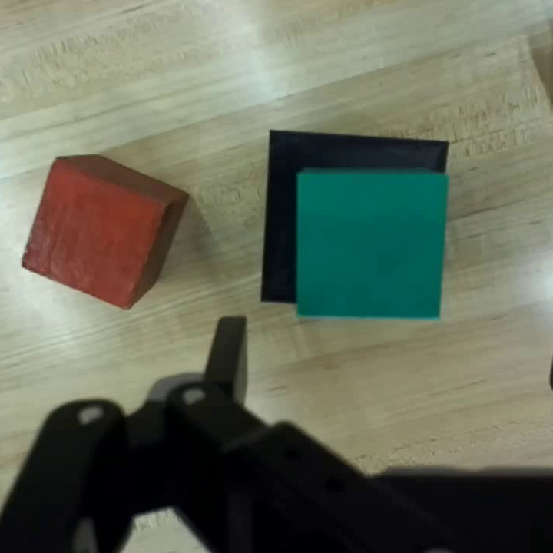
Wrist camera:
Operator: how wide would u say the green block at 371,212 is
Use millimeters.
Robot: ~32 millimetres.
